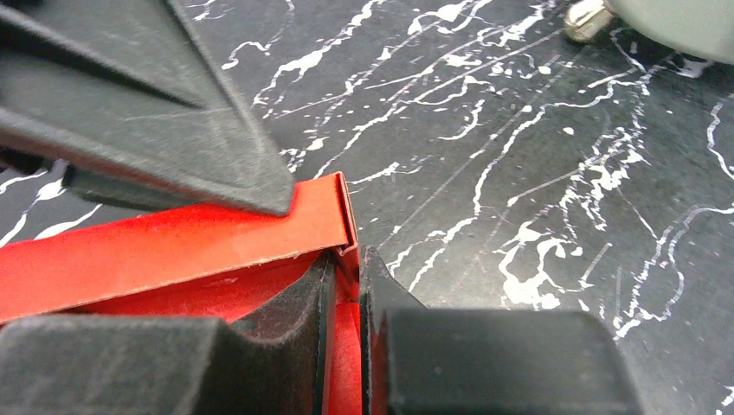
Operator: ok so pixel (11, 258) and pixel (161, 133), which one is further away from the camera in this shot
Robot: I think pixel (11, 258).
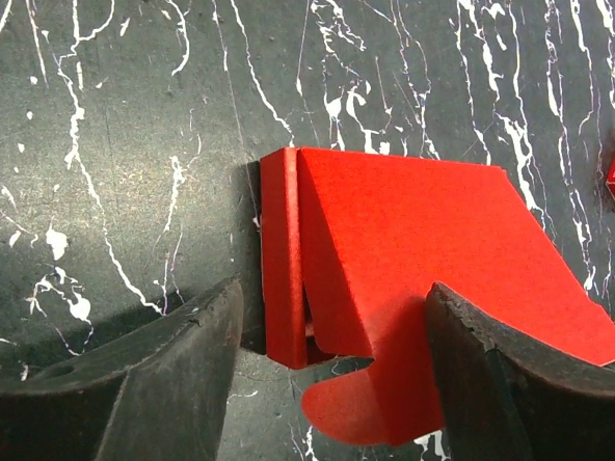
Operator: ok so pixel (175, 63) and pixel (342, 75), which one is further away from the camera in this shot
Robot: I think pixel (342, 75).
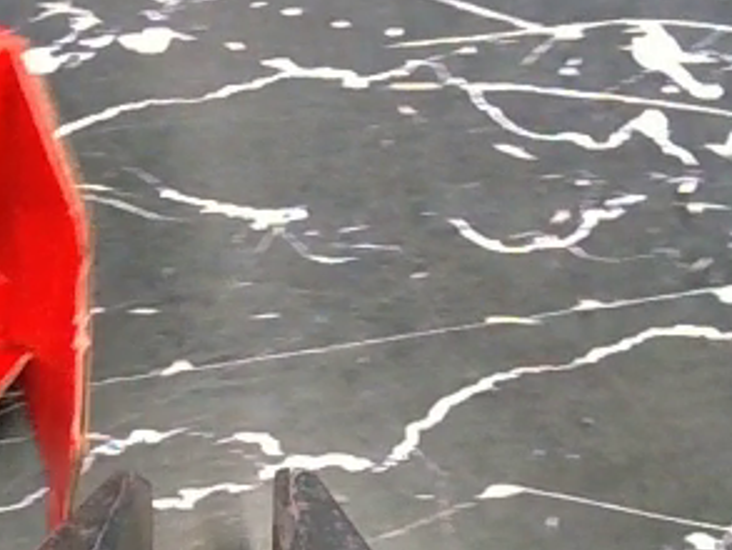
Operator: ok so pixel (675, 296) and pixel (96, 383), which one is further away from the camera in this shot
Robot: I think pixel (675, 296).
